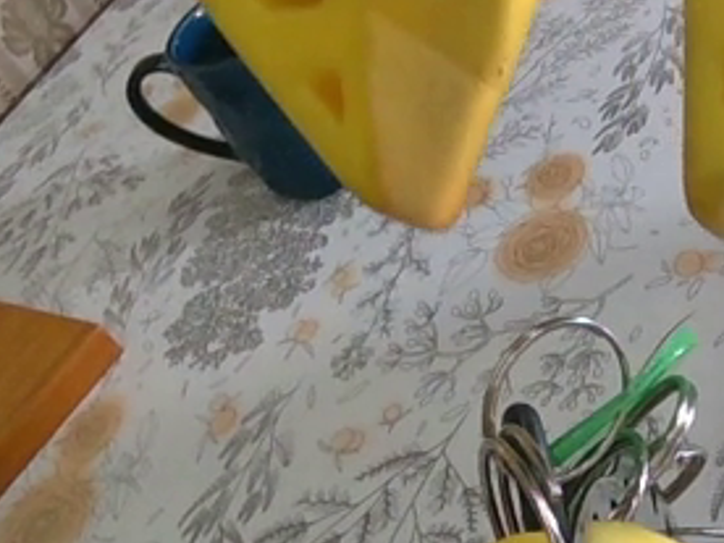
Prompt: What is the depth value of the spot at pixel (245, 77)?
Response: I'd estimate 44.9 cm.

Prompt: Give me the direct distance from the spot at pixel (205, 232) to the spot at pixel (305, 85).
Response: Roughly 42.4 cm in a straight line.

Prompt: Estimate the real-world distance between the spot at pixel (245, 77) and the spot at pixel (22, 379).
Response: About 16.1 cm, straight-line.

Prompt: Checking: how far is the spot at pixel (473, 363) from the spot at pixel (51, 80)?
Response: That's roughly 49.7 cm.

Prompt: Camera distance of the spot at pixel (51, 80)?
Response: Maybe 76.8 cm.

